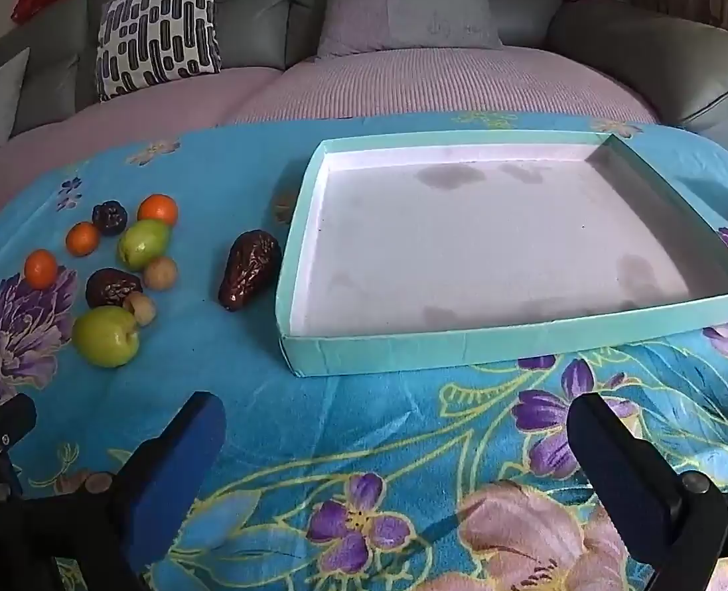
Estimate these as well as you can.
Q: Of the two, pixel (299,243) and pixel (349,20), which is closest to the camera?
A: pixel (299,243)
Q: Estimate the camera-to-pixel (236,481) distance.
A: about 0.167 metres
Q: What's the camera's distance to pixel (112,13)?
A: about 0.785 metres
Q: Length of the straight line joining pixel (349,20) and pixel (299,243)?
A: about 0.753 metres
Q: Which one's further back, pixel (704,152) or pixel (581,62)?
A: pixel (581,62)
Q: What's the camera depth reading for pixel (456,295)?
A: about 0.238 metres
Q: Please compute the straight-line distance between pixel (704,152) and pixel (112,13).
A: about 1.387 metres
